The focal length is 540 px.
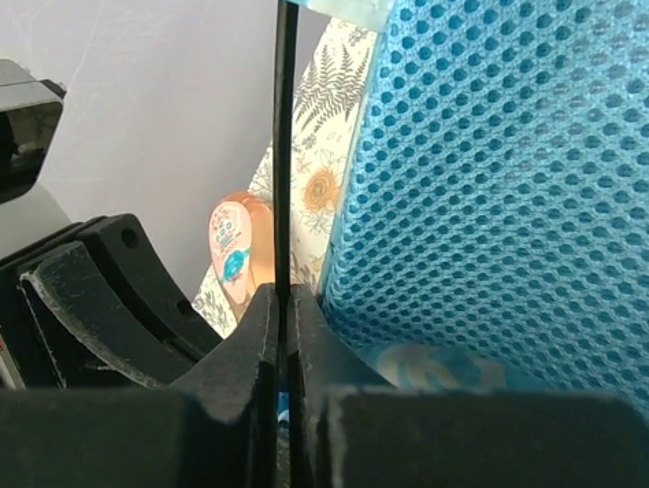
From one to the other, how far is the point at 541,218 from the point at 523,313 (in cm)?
2.7

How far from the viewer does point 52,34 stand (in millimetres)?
492

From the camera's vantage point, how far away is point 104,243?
0.172m

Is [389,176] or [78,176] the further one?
[78,176]

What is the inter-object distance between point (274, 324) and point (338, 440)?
7.9cm

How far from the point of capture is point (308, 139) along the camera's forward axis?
566mm

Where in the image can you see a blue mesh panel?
(530, 170)

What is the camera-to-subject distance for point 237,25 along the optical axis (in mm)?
588

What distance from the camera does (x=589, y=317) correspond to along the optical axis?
126 millimetres

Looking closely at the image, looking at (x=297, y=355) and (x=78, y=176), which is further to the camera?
(x=78, y=176)

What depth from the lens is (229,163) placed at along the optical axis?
66.0cm

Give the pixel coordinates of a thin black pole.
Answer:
(284, 141)

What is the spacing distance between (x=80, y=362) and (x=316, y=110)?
1.468 ft

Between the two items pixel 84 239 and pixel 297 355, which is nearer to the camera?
pixel 297 355

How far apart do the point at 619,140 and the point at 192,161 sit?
575mm

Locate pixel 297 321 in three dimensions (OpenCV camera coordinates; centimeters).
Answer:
(-0.6, 1.6, 11.0)

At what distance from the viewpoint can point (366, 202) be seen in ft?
0.423

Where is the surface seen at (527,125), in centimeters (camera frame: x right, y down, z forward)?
(4.1, -2.4, 11.0)

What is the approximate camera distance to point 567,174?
11.2 centimetres
